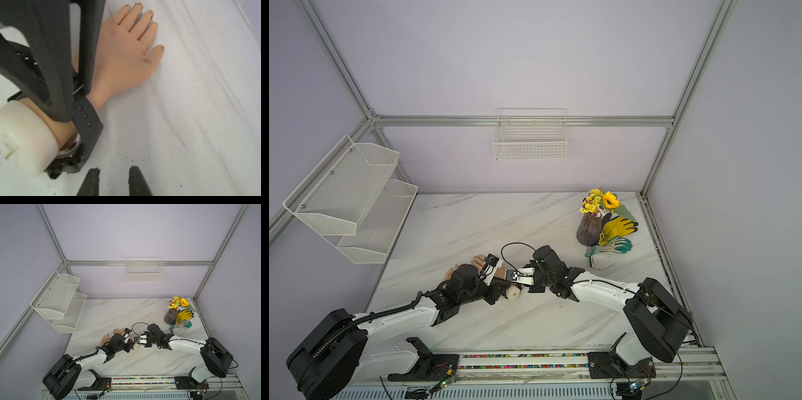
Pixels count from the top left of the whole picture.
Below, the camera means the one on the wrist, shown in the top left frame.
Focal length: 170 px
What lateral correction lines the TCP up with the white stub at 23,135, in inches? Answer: left by 2.0 in
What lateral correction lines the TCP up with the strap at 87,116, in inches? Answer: left by 0.8 in
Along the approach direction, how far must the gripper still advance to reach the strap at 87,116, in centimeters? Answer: approximately 3.2 cm
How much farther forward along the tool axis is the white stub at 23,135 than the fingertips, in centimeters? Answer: approximately 0.9 cm
